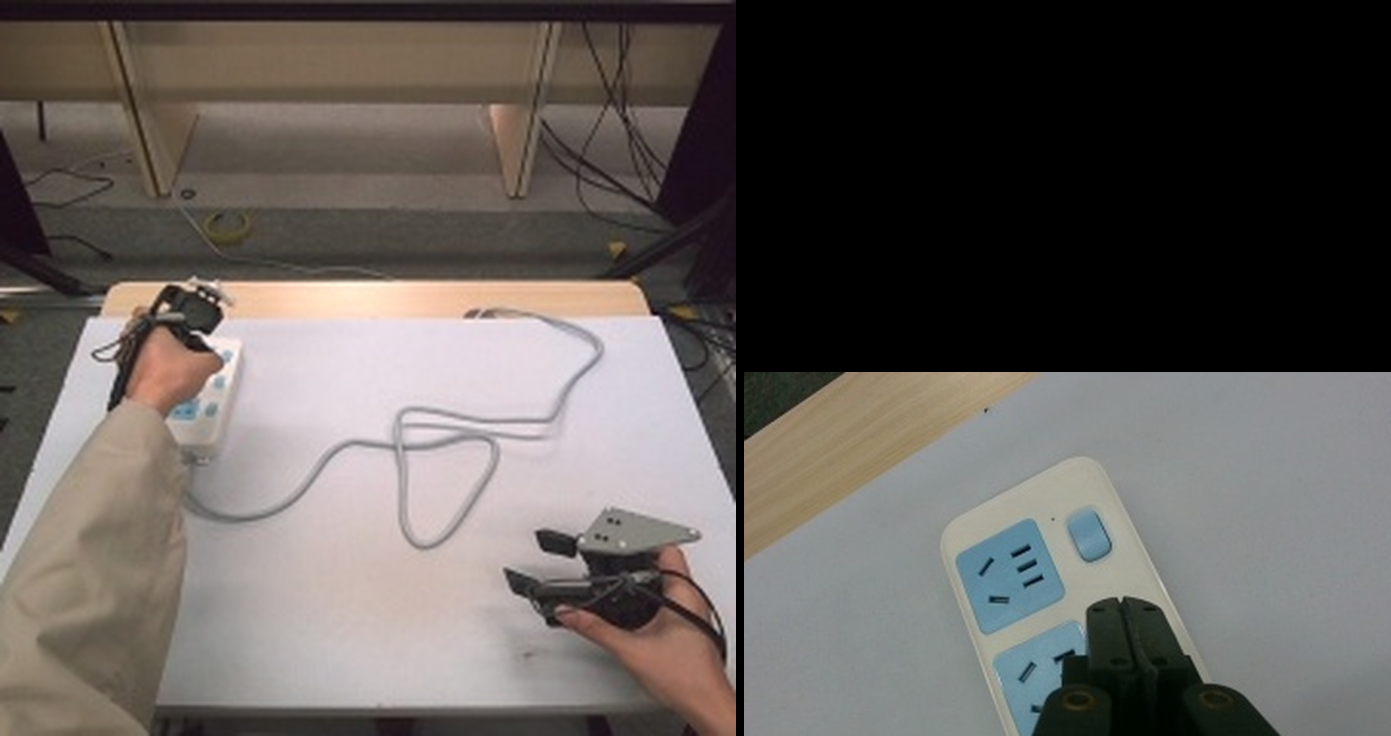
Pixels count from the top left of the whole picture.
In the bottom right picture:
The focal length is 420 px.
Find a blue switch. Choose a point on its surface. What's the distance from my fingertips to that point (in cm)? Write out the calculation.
Where the fingertips would meet: at (1122, 631), depth ≈ 11.4 cm
Blue switch: at (1089, 534), depth ≈ 15.1 cm
Ahead = object depth - fingertip depth = 15.1 - 11.4 = 3.7 cm
Right of the fingertips ≈ -0.9 cm
Down from the fingertips ≈ -3.2 cm
Distance = sqrt(ahead^2 + right^2 + down^2) = sqrt(3.7^2 + (-0.9)^2 + (-3.2)^2) = 5.0 cm
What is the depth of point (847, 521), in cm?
21.1
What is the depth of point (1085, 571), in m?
0.15
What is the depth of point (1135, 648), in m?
0.09
